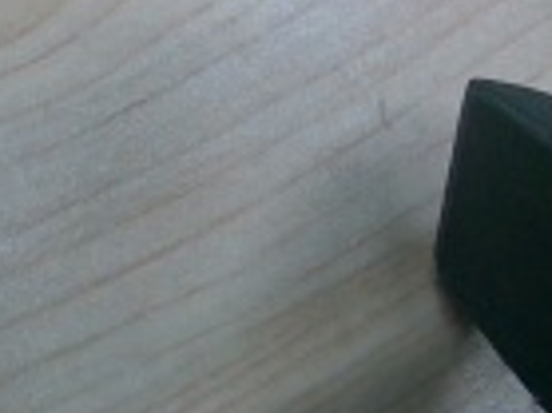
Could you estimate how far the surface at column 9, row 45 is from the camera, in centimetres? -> 11.5 cm.
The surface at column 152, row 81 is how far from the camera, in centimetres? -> 11.7 cm.
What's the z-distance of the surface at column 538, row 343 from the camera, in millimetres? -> 88 mm.
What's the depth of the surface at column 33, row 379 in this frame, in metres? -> 0.099 m.
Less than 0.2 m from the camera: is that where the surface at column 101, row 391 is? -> Yes.
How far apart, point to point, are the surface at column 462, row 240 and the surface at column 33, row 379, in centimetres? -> 5.0 cm.
